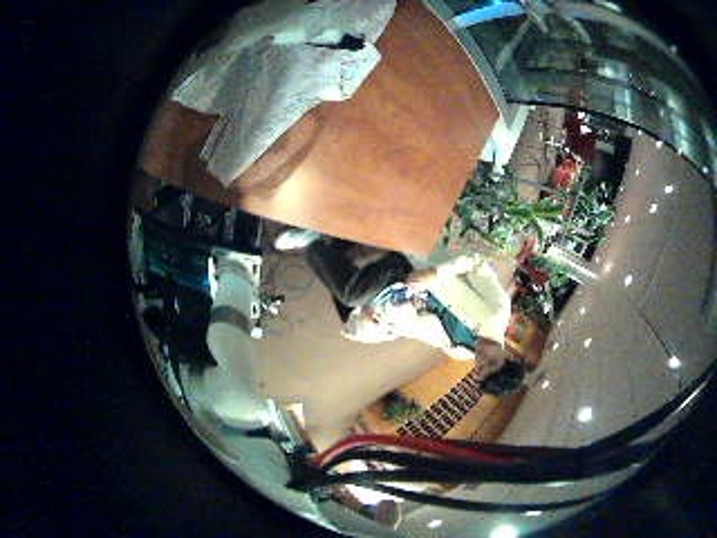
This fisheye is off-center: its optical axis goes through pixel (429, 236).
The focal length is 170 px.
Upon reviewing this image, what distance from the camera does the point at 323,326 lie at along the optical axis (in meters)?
1.273

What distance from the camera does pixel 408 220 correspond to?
0.463 m

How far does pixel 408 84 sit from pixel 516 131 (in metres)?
1.191

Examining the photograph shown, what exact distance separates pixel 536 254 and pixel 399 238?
4998 millimetres

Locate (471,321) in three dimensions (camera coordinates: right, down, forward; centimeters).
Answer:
(21.1, 43.1, 78.5)

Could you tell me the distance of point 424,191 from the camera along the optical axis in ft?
1.497

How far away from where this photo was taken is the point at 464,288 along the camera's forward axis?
813 mm

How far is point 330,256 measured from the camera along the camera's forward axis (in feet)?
2.535

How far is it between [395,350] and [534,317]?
6164mm

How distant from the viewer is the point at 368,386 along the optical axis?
2280 mm

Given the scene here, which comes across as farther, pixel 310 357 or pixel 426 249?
pixel 310 357

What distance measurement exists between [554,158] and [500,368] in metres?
5.239

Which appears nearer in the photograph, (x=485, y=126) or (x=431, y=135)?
(x=431, y=135)

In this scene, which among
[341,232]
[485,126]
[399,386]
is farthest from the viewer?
[399,386]

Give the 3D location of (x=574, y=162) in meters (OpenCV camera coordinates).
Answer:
(3.920, -2.011, 3.401)

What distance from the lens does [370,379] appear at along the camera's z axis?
2.229 m

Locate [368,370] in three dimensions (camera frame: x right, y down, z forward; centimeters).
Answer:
(-94.9, 207.4, 206.8)

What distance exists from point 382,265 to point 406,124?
59.2cm

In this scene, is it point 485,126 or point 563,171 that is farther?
point 563,171

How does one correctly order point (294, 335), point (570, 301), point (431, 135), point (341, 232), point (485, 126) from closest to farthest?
point (341, 232)
point (431, 135)
point (485, 126)
point (294, 335)
point (570, 301)

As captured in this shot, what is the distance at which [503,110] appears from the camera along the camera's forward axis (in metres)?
0.891

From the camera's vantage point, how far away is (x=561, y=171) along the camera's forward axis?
374.1 cm

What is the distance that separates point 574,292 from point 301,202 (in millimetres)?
6813
